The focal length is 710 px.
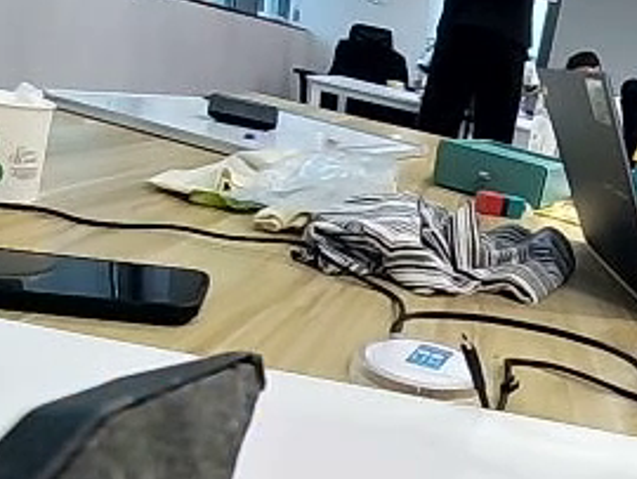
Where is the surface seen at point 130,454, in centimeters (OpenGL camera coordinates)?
(-1.7, -2.0, -7.2)

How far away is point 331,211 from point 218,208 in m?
0.123

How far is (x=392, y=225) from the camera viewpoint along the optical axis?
67.4cm

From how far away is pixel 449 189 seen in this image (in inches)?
43.71

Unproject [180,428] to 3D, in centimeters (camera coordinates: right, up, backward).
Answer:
(-1.4, -2.0, -8.1)

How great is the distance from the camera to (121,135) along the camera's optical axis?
3.565ft

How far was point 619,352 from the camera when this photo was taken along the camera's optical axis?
51.7 cm

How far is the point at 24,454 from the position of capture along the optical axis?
6.7 centimetres

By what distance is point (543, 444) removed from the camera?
1.132ft

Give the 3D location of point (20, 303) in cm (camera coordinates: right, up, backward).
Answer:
(-17.5, -4.2, -50.1)

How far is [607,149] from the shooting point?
65.8cm

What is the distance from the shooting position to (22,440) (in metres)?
0.070

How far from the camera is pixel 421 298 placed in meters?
0.587
